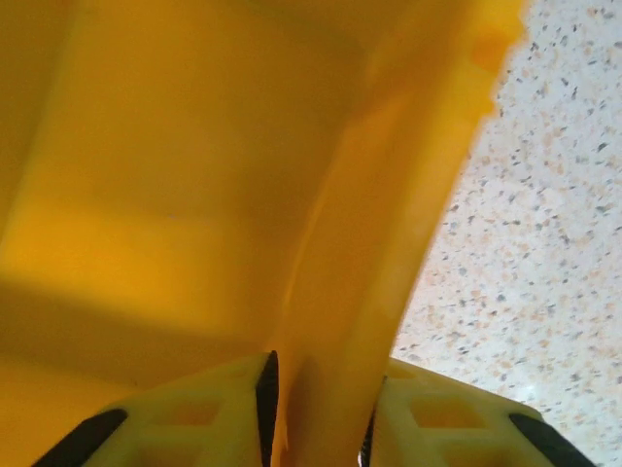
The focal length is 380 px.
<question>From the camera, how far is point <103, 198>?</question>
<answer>~13.0 centimeters</answer>
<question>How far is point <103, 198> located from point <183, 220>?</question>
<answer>~2.8 centimeters</answer>
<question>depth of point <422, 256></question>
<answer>~6.6 centimeters</answer>
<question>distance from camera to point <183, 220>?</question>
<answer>~13.4 centimeters</answer>
